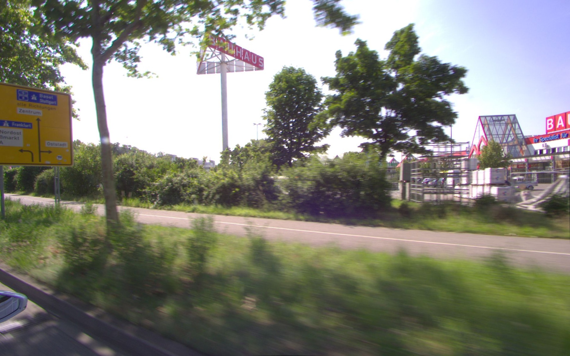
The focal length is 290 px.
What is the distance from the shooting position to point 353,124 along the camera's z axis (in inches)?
527

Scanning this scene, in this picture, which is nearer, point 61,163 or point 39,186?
point 61,163

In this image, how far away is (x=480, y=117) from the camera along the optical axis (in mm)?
66014

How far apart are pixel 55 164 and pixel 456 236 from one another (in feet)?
50.4

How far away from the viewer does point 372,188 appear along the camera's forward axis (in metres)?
10.6

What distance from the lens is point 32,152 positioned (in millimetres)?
11519

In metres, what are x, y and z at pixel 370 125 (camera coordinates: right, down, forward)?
(3.77, -2.48, 12.98)

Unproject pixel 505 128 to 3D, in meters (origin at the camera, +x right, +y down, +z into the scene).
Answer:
(50.31, -12.19, 66.71)

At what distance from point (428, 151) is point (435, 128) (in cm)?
372

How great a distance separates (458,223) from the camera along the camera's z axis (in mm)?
8811

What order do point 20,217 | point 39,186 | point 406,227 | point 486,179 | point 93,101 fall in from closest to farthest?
point 93,101
point 406,227
point 20,217
point 486,179
point 39,186

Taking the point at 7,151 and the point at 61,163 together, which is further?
the point at 61,163

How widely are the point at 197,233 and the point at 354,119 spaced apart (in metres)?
9.22

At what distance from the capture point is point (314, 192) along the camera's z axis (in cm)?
1168

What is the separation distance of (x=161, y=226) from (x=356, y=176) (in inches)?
276

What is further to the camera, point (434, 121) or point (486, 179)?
point (486, 179)

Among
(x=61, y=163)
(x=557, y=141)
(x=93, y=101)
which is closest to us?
(x=93, y=101)

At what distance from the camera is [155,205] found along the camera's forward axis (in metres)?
16.6

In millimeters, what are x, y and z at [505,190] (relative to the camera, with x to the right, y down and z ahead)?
(14978, 460, 19860)

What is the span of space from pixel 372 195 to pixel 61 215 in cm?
1223

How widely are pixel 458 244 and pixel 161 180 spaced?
15.6 metres

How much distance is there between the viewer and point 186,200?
16.0 m

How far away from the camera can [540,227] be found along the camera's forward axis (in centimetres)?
827
